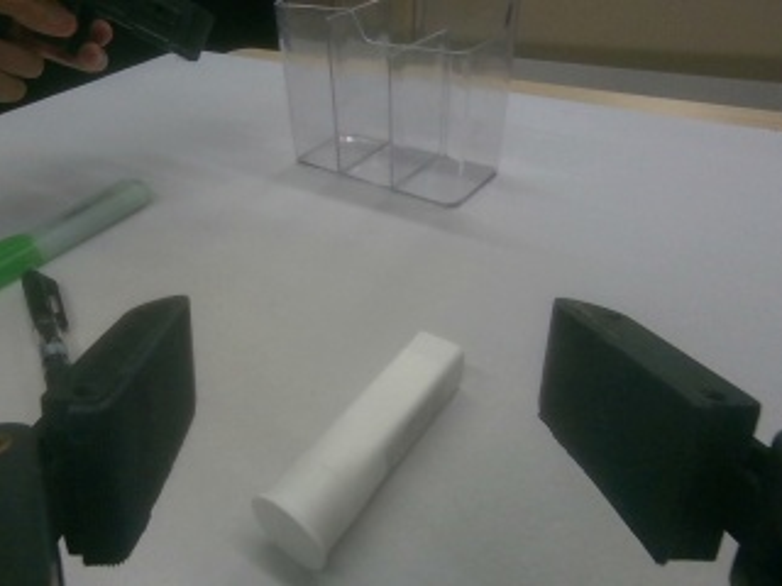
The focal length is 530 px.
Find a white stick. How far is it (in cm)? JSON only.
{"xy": [365, 445], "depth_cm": 16.1}
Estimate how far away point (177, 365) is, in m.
0.09
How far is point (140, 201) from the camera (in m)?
0.34
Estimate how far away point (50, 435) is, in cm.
6.5
